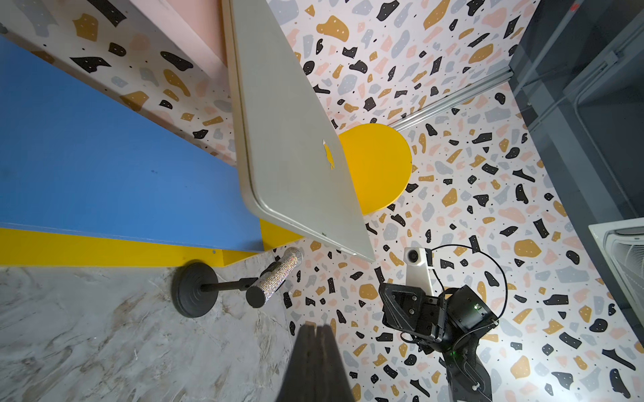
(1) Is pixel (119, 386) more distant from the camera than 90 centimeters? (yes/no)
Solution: no
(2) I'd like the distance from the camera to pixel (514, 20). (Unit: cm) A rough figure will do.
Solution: 54 centimeters
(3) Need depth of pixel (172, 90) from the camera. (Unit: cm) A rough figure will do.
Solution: 44 centimeters
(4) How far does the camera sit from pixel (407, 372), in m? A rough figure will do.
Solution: 0.72 meters
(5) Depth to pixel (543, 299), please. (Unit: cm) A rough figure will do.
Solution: 63 centimeters
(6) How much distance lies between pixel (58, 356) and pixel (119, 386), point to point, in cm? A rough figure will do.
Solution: 10 centimeters
